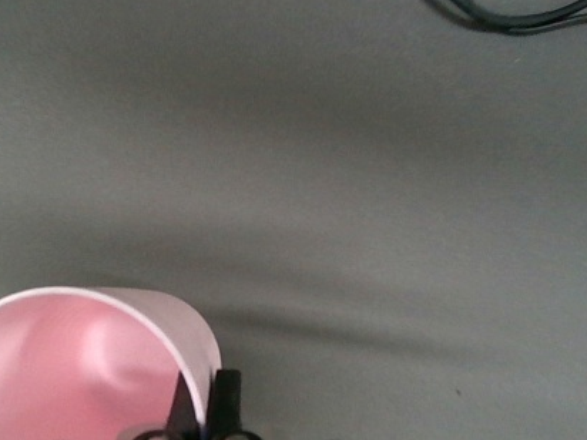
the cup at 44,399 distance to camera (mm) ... 196
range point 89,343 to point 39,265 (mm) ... 50
